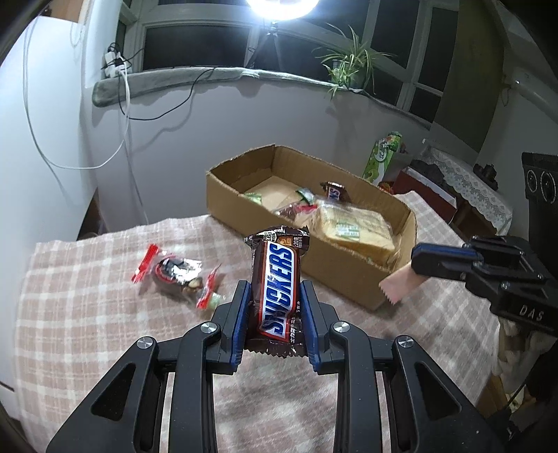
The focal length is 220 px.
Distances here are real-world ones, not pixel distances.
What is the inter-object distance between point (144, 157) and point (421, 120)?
4.297 feet

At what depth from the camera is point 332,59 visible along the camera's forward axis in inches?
23.45

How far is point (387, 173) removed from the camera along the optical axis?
863 millimetres

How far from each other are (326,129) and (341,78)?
0.220 metres

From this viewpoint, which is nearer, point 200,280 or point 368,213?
point 200,280

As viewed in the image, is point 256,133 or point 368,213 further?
point 256,133

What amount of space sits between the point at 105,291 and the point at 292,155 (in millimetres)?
338

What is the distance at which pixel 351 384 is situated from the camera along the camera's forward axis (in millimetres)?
49

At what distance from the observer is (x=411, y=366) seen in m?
0.051

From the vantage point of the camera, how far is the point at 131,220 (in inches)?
24.75

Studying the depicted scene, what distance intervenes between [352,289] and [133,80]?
2.139 ft

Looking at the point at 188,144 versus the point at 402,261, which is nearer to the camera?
the point at 402,261

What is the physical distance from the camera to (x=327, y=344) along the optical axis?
7.3 cm

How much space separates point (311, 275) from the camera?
231 mm

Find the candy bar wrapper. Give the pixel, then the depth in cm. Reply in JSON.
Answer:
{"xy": [278, 284], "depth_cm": 11.0}

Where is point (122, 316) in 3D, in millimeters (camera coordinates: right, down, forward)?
(-147, 81, 157)

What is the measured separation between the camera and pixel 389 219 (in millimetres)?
305

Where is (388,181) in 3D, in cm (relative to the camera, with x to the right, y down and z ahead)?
(53.6, -23.9, 89.1)
